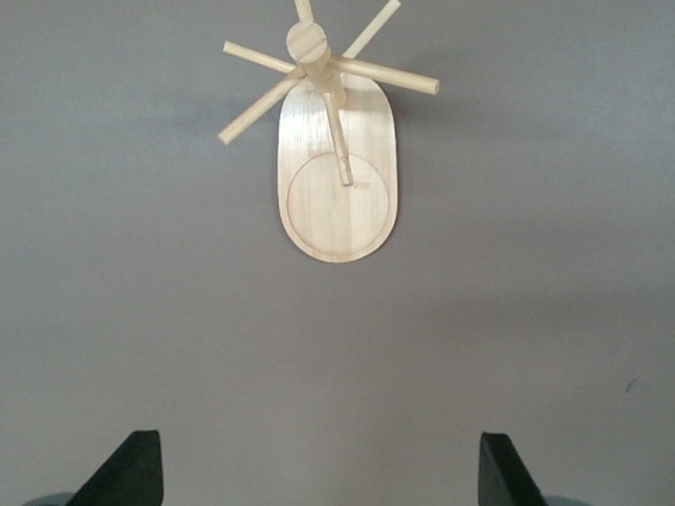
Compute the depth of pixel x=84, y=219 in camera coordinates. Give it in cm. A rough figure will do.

66

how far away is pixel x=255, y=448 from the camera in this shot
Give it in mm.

694

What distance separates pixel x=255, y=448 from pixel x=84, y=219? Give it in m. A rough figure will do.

0.36

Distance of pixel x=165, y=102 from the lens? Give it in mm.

630

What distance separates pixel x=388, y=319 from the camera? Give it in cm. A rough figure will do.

66

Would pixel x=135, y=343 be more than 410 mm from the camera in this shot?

yes

